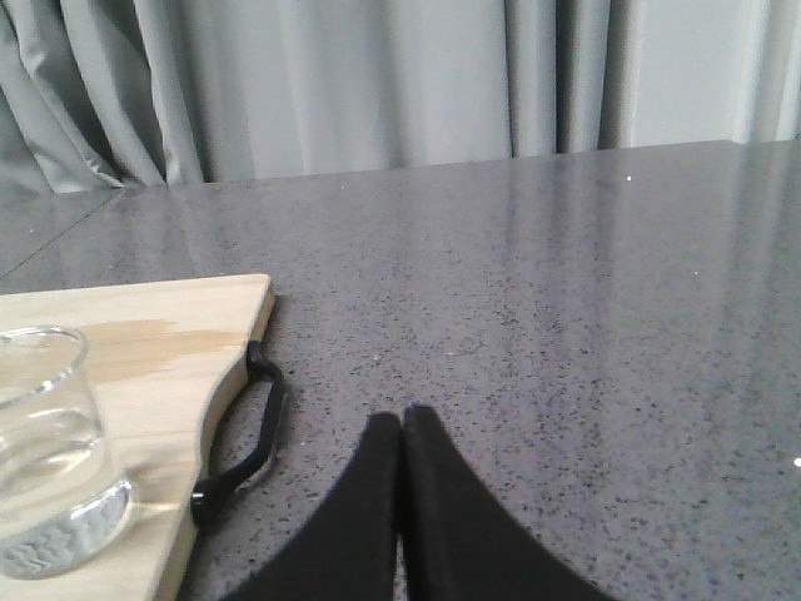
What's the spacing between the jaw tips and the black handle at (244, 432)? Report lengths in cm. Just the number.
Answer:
16.9
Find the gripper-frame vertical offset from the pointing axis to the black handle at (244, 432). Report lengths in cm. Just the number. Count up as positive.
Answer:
-8.2
